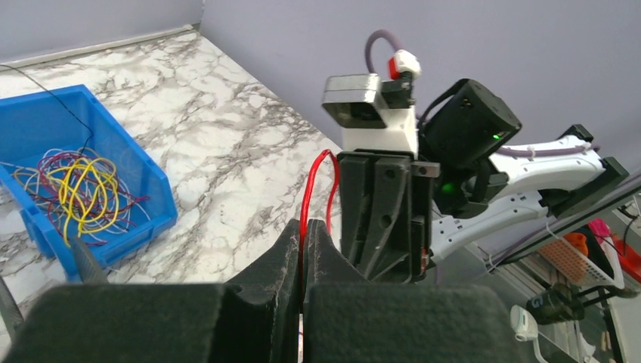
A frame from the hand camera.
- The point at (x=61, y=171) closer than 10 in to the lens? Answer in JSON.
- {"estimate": false}
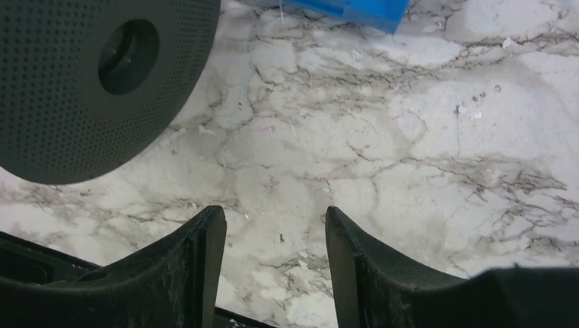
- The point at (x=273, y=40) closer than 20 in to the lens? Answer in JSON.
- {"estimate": true}
